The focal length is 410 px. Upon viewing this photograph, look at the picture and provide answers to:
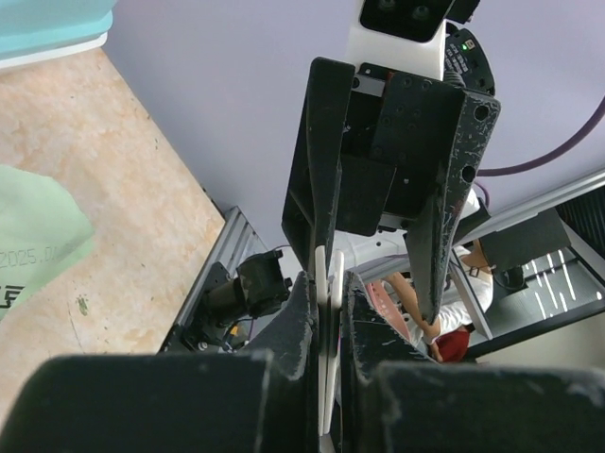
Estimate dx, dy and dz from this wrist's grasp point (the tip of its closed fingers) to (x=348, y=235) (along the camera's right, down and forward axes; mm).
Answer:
(56, -7, 433)

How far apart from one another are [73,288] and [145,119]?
392 mm

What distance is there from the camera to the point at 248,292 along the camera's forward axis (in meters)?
0.612

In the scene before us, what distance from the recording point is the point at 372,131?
0.229 metres

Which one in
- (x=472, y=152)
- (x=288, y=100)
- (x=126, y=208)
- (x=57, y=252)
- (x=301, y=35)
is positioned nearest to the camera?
(x=472, y=152)

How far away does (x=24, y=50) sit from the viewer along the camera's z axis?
41.1 centimetres

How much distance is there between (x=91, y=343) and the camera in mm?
458

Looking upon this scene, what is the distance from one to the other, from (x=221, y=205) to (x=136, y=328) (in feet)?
1.478

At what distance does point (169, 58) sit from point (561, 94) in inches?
29.63

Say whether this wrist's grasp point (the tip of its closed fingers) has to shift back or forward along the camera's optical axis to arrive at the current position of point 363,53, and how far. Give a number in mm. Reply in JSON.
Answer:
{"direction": "forward", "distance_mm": 75}

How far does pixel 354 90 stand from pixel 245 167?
68.2cm

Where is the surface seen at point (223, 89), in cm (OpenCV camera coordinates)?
(-15.3, -26.9, 81.0)

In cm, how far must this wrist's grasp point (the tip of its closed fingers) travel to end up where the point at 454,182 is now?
10.3

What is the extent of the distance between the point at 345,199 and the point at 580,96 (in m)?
0.756

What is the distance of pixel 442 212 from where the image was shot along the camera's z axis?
0.208 m

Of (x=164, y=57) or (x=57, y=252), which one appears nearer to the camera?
(x=57, y=252)

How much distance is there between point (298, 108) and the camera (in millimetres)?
817

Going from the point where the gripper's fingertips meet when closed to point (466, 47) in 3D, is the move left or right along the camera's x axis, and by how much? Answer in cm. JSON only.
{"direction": "right", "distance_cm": 10.6}

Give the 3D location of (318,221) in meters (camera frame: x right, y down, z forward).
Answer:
(0.008, -0.003, 0.196)

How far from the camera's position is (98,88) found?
0.670m

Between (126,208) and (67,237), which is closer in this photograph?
(67,237)

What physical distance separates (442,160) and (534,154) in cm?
72.2

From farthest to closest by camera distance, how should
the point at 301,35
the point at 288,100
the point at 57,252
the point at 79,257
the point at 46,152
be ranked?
the point at 288,100, the point at 301,35, the point at 46,152, the point at 79,257, the point at 57,252

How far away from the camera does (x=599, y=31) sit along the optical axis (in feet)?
2.255

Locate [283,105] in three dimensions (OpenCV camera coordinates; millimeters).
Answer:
(-37, -242, 816)

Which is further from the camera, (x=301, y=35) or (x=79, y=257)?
(x=301, y=35)

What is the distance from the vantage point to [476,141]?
21.2 centimetres
